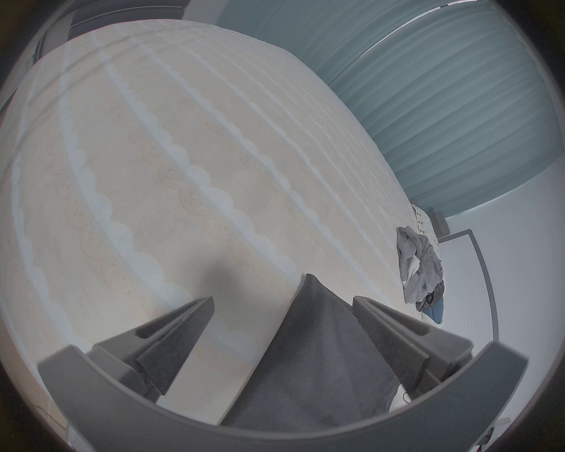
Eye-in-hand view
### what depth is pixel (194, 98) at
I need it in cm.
13.7 cm

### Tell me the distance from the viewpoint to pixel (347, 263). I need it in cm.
20.2 cm

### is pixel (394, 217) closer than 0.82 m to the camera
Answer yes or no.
yes

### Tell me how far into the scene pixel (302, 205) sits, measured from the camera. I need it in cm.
18.4 cm

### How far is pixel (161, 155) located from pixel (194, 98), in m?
0.103 m

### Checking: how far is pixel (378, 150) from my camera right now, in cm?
82.7 cm

